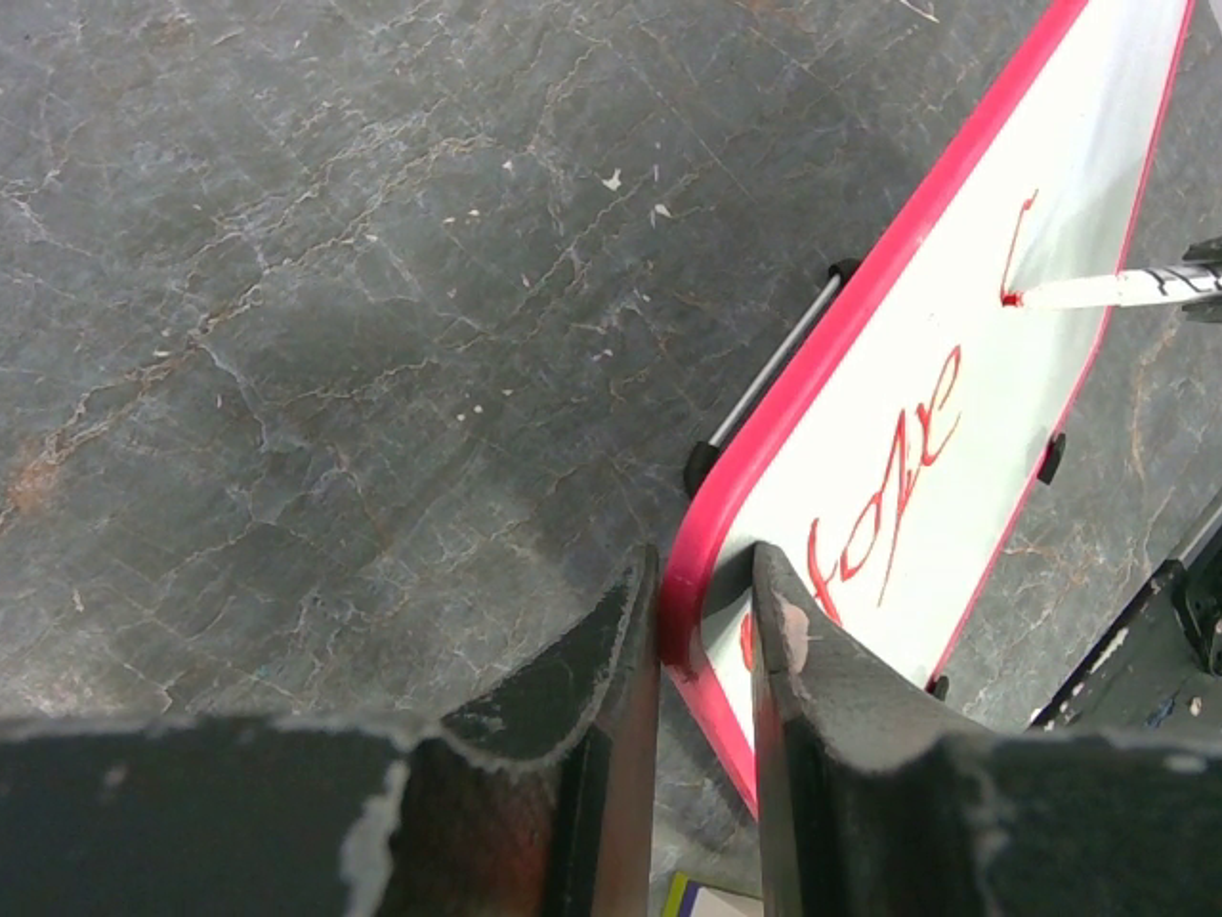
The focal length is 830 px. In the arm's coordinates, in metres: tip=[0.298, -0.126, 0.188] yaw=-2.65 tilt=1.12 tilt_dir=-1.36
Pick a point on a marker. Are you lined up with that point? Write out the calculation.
Marker: pixel (1194, 281)
Where the gripper would land if lowered vertically: (466, 584)
Gap right in the image ≈ 0.153 m
Gap up in the image ≈ 0.079 m
Image right, in the arm's axes = (cos(yaw), sin(yaw)) = (cos(-2.65), sin(-2.65)) = (-0.882, -0.472)
Image up, in the arm's axes = (-sin(yaw), cos(yaw)) = (0.472, -0.882)
Move = gap right × image right + gap up × image up = 0.153 × (-0.882, -0.472) + 0.079 × (0.472, -0.882) = (-0.098, -0.142) m
Goal = tip + move = (0.298, -0.126) + (-0.098, -0.142) = (0.200, -0.268) m
Length of the move = √((-0.098)² + (-0.142)²) = 0.173 m
Lined up (within 0.02 m)? 0.173 ≥ 0.02, so no
